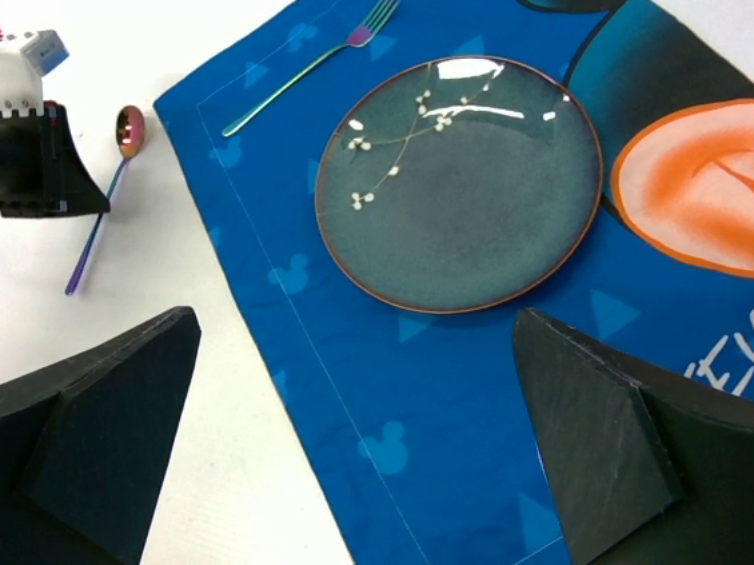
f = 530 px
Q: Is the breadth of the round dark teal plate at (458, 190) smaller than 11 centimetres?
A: no
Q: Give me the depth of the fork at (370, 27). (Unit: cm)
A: 50.3 centimetres from the camera.
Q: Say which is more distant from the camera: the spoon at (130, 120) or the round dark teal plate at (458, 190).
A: That would be the spoon.
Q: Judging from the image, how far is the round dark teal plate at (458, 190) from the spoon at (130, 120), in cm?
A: About 35.9 centimetres apart.
